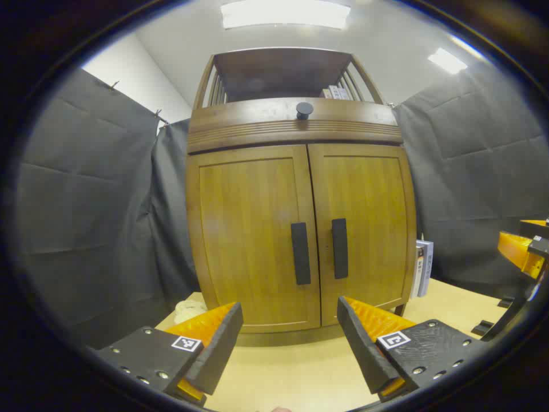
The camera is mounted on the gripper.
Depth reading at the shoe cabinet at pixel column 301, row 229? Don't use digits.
three hundred fifty millimetres

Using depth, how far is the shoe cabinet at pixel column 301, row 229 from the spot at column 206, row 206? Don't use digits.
two hundred four millimetres

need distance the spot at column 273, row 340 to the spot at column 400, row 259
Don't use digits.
four hundred fifty-six millimetres

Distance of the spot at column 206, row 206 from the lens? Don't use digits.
three hundred sixty-nine millimetres

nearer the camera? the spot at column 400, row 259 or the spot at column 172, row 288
the spot at column 400, row 259

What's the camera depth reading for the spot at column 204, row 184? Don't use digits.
three hundred seventy-two millimetres

